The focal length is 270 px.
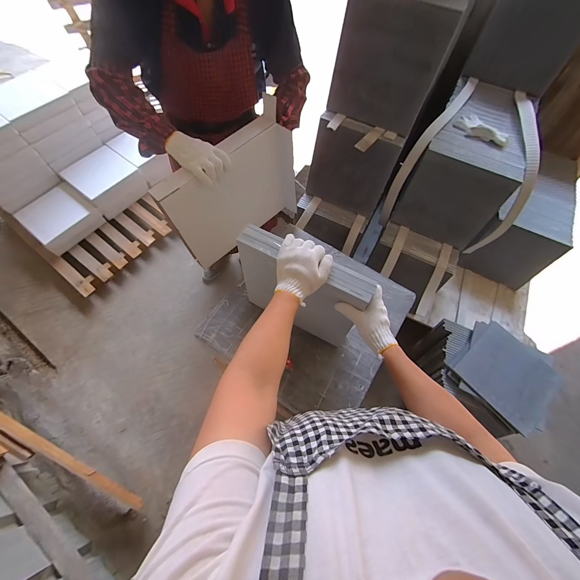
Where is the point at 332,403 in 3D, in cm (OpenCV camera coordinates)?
(11.4, 30.2, 73.4)

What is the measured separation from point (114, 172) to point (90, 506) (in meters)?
1.668

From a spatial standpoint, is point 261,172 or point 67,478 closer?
point 261,172

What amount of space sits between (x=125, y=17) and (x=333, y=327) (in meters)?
0.875

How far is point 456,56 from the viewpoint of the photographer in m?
1.265

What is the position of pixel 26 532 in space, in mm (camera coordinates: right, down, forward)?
(-838, 771, 874)

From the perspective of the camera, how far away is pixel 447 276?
1087mm

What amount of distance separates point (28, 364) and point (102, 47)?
4.826 feet

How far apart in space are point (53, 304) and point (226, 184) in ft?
4.409

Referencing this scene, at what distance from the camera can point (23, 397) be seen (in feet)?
4.207

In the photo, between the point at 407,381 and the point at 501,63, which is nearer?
the point at 407,381

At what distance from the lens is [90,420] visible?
125.9 cm

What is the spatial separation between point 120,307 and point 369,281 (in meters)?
1.462

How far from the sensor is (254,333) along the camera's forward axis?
409mm

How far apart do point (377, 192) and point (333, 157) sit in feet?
0.733

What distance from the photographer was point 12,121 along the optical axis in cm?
135.6

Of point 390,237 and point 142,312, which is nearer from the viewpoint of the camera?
point 390,237

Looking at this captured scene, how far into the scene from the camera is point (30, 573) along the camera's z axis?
79.6cm

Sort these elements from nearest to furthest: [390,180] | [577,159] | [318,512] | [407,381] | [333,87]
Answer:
1. [318,512]
2. [407,381]
3. [333,87]
4. [390,180]
5. [577,159]

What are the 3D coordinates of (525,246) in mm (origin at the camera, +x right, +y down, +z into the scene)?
(1096, -204, 1279)

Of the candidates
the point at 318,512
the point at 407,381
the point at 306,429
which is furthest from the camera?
the point at 407,381

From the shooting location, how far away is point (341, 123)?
37.17 inches

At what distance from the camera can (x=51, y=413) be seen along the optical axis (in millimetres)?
1274
